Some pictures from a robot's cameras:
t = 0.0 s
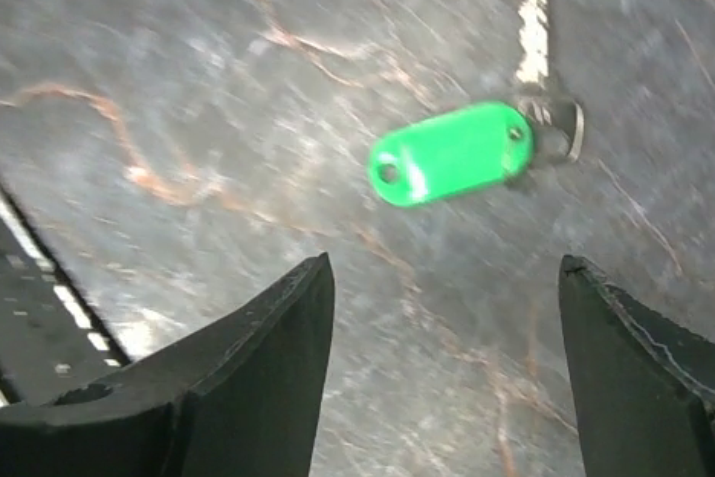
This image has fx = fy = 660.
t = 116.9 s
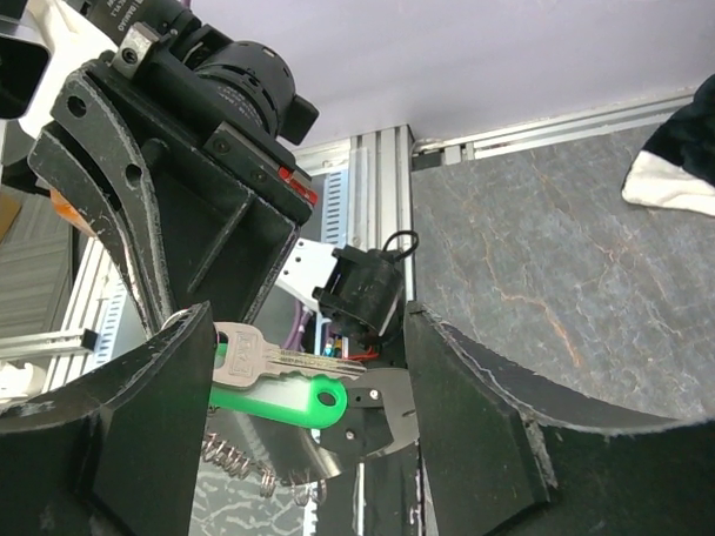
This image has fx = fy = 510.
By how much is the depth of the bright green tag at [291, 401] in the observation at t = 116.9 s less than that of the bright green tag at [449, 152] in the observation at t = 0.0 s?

3.8cm.

